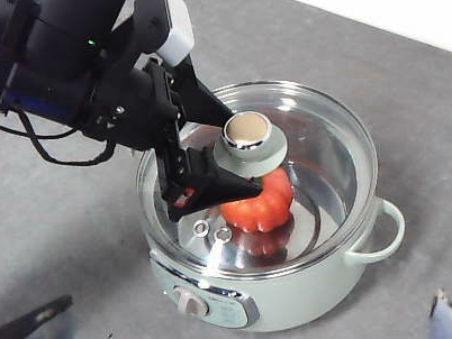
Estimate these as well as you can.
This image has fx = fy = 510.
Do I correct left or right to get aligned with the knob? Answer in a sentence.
The lateral correction needed for the knob is to the left.

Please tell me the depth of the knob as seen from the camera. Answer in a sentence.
The knob lies at roughly 47 centimeters from the camera.

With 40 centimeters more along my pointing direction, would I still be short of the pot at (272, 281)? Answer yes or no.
No.

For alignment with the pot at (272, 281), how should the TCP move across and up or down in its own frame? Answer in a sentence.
The in-plane displacement from the gripper axis to the pot at (272, 281) amounts to 2 centimeters right and 14 centimeters down.

